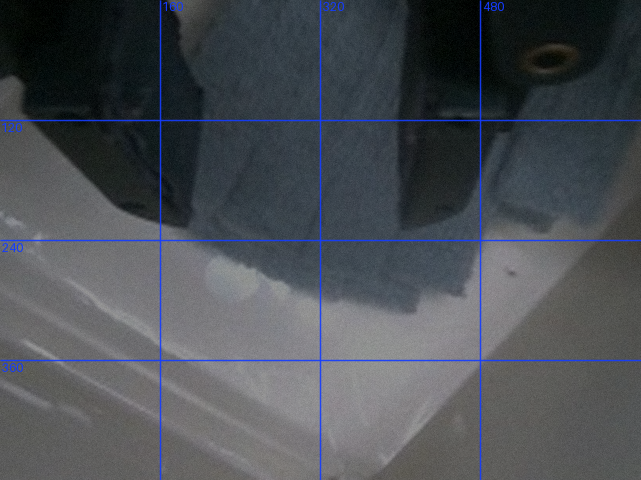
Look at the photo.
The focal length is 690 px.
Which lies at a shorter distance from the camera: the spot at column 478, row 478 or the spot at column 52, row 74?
The spot at column 52, row 74 is in front.
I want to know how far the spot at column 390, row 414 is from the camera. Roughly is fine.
Its depth is about 227 mm.
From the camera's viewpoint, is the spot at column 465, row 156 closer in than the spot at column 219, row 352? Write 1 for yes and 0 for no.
1
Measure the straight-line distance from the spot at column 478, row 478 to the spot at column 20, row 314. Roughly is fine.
Estimated: 138 mm.
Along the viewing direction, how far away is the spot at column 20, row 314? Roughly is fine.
193 mm from the camera.
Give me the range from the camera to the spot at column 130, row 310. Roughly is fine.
Approximately 198 mm.
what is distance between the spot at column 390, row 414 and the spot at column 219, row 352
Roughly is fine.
Roughly 61 mm in a straight line.
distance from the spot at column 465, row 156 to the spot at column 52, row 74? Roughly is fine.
Around 48 mm.
